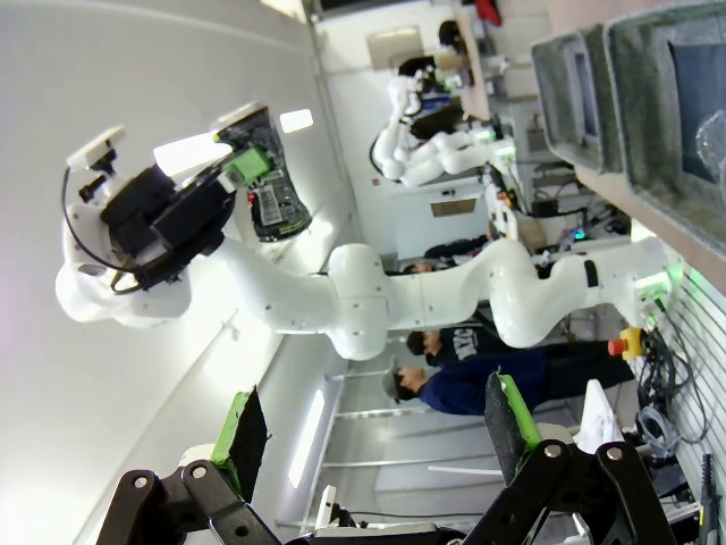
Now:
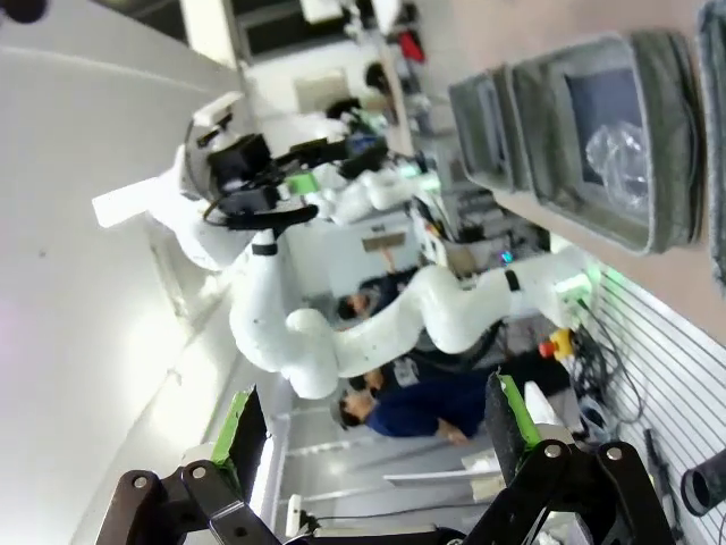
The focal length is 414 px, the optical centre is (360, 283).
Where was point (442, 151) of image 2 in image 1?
[520, 117]
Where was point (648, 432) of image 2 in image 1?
[707, 457]
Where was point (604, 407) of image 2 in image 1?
[665, 419]
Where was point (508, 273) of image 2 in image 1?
[587, 263]
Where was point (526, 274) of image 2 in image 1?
[606, 266]
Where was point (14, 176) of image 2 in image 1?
[68, 128]
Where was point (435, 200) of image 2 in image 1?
[509, 168]
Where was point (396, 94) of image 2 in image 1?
[472, 54]
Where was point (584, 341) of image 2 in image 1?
[656, 345]
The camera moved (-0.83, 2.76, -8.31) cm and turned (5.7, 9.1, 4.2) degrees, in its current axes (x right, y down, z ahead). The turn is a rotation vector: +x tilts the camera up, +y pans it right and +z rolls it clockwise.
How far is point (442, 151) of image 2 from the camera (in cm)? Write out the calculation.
In image 1: (520, 117)
Lens distortion: too large to triangulate
Depth by eye: about 220.7 cm
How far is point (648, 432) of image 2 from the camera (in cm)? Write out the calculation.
In image 1: (707, 457)
Lens distortion: too large to triangulate
Depth by eye: about 65.6 cm
